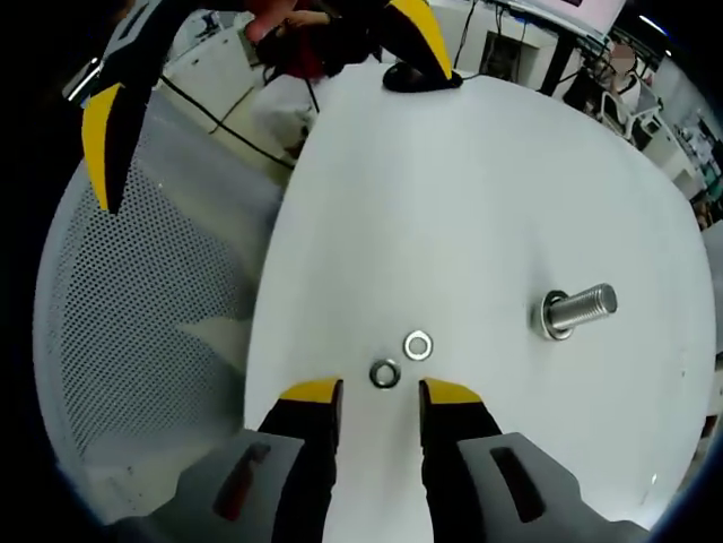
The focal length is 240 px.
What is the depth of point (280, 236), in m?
0.173
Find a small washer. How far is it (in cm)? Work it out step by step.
Pixel: (418, 334)
Opposite edges: (417, 330), (417, 360)
Size in the image = 360 - 330 = 30 px
Real size ≈ 1.8 cm
Depth = focal length · real size / size in the image = 240 · 1.8 / 30 = 14.4 cm
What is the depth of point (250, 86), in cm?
156.3
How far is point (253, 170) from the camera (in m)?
0.167
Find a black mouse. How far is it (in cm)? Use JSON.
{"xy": [402, 78], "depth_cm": 21.3}
